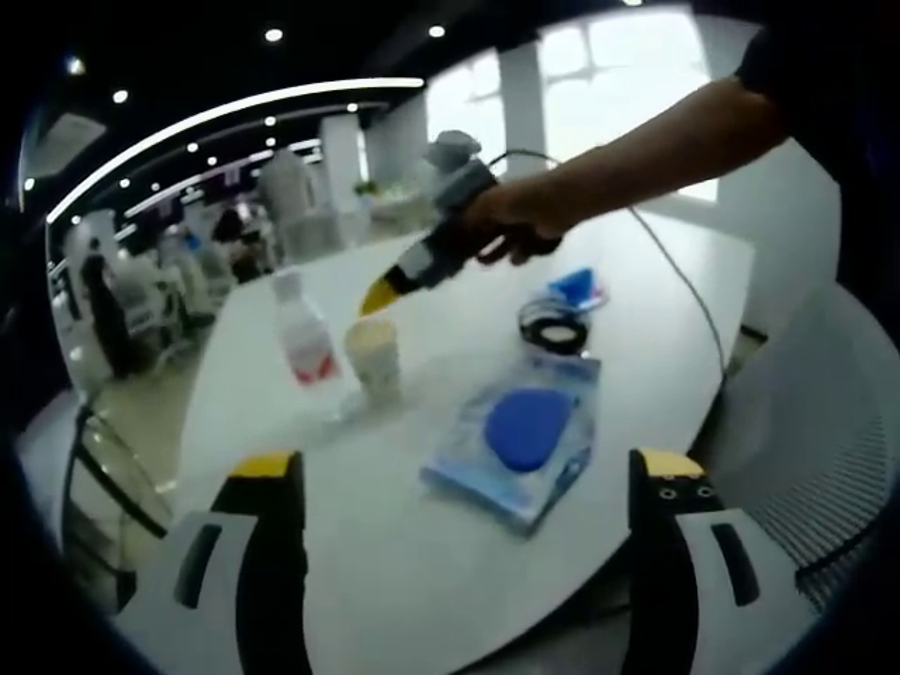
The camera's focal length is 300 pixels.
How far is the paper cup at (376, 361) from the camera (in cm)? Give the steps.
True span ≈ 5.2 cm
Endpoints: (352, 364), (398, 359)
Apparent span = √((398 - 352)² + (364 - 359)²) = 46 px
Distance from the camera = focal length · true span / apparent span = 300 · 5.2 / 46 = 33.9 cm
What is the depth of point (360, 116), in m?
4.775
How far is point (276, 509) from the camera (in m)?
0.063
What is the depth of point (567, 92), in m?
2.064
